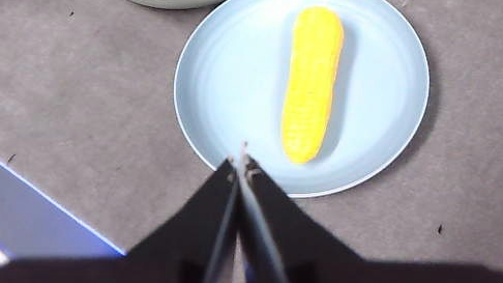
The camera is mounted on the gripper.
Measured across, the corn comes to 33 mm.
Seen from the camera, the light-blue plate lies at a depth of 405 mm.
